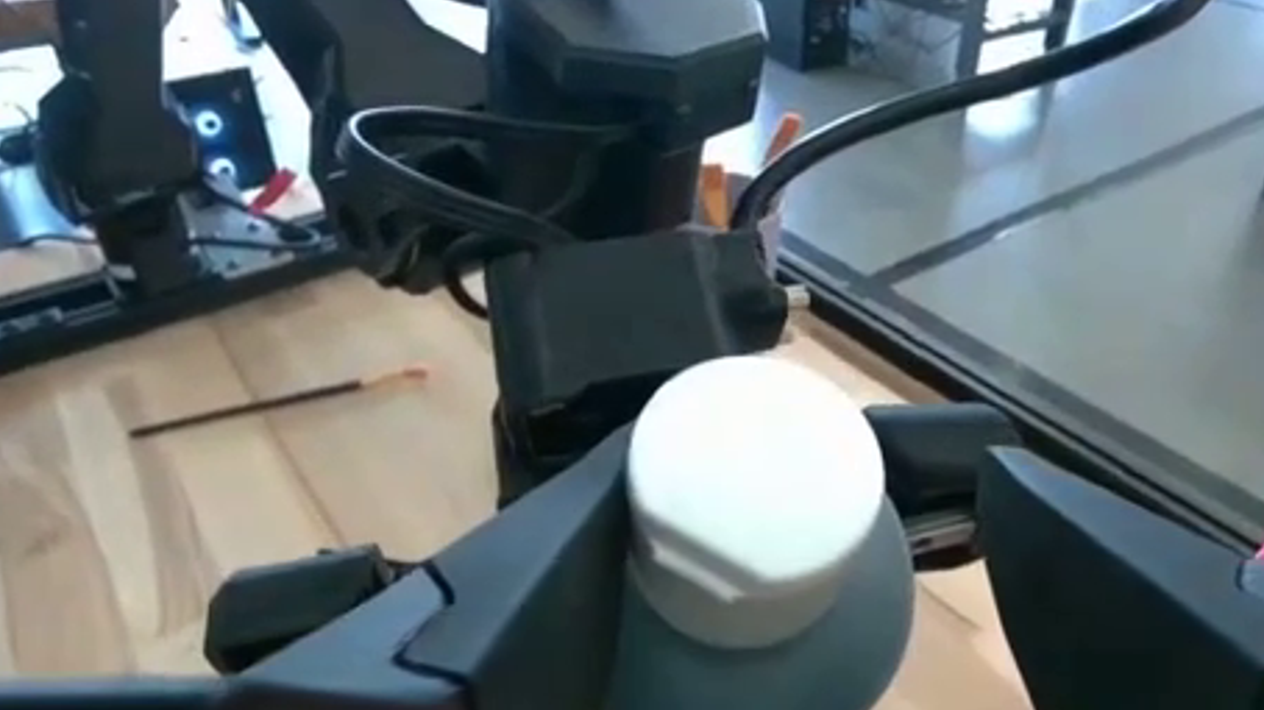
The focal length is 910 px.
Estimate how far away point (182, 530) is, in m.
0.48
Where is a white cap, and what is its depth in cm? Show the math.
Location: (753, 460)
Opposite edges: (755, 357), (755, 644)
Size in the image = 644 - 357 = 287 px
Actual size ~ 3.1 cm
Distance from the camera = focal length * actual size / size in the image = 910 * 3.1 / 287 = 9.8 cm
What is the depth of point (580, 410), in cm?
17.9
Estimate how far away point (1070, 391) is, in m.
1.98
